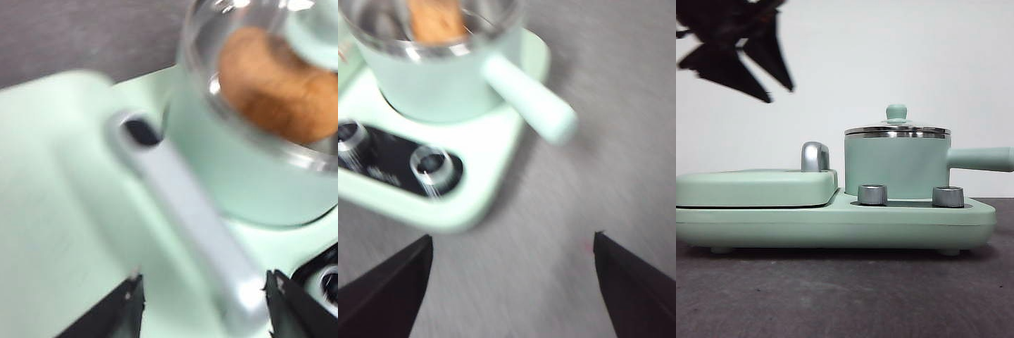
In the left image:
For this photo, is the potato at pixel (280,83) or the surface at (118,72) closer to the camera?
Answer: The potato at pixel (280,83) is closest.
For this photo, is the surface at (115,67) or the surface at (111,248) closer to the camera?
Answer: The surface at (111,248) is closest.
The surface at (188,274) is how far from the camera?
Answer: Around 22.3 centimetres.
